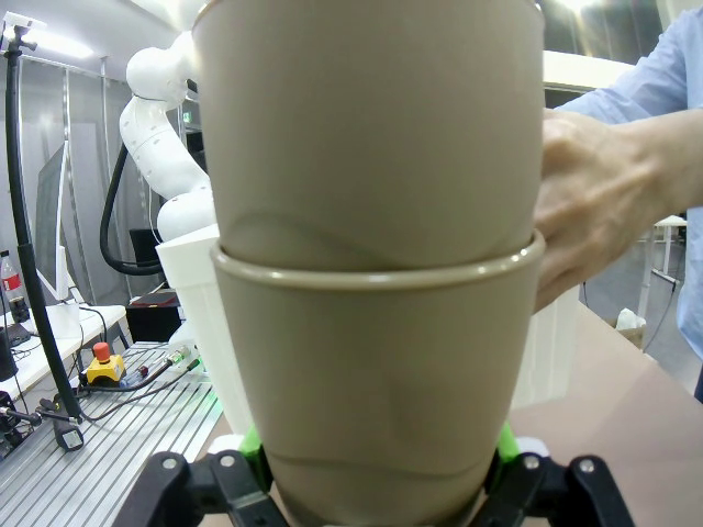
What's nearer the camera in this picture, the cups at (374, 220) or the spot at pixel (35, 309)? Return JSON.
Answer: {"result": "cups at (374, 220)"}
